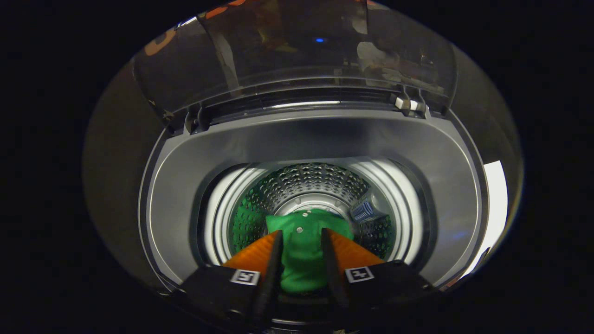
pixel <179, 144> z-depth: 4.9 in
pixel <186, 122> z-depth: 4.8 in
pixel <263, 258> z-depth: 3.6 in
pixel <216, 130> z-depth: 4.9 in
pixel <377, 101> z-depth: 5.0 in
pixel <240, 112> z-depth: 5.3 in
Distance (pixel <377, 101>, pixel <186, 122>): 8.0 in
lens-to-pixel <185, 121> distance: 4.7 in
